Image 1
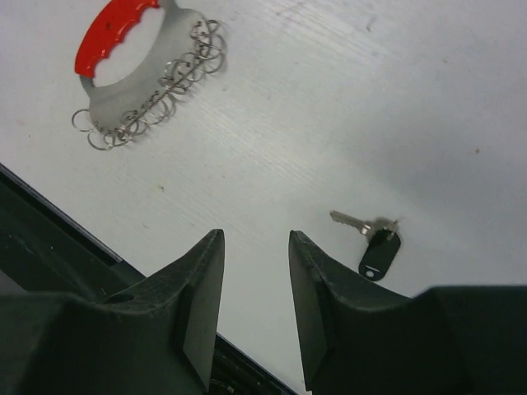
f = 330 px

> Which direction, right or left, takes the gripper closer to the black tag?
right
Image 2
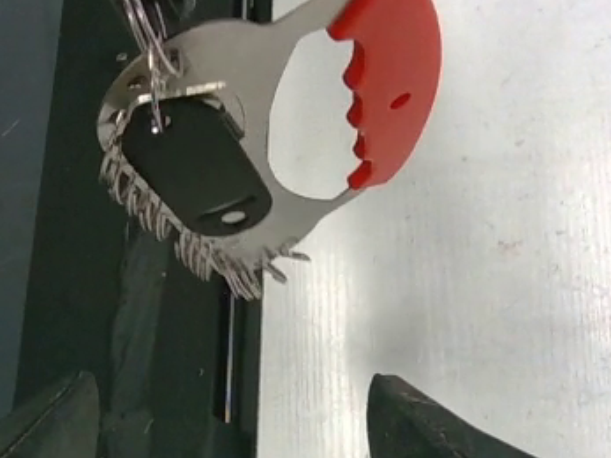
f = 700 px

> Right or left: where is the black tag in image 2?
left
